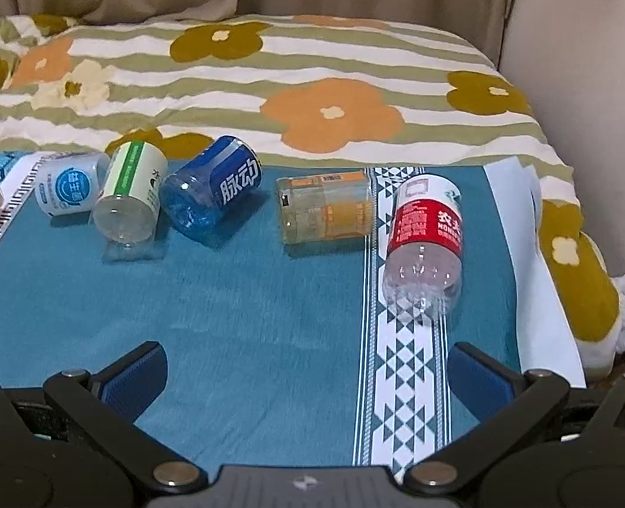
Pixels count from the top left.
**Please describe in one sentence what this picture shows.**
A robotic gripper faces five clear or tinted plastic containers with labels, lying on a blue-teal cloth in front of striped bedding with a flower pattern.

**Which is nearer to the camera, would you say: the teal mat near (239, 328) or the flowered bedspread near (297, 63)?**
teal mat

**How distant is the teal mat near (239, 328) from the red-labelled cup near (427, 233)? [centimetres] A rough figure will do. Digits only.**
16

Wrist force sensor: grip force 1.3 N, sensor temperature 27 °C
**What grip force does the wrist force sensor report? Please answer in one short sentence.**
The reported grip force is 1.3 N.

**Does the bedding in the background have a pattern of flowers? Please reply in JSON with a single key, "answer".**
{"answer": "yes"}

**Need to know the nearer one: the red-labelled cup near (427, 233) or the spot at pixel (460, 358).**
spot at pixel (460, 358)

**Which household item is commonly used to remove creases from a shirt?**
A clothes iron

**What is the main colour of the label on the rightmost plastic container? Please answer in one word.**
Red

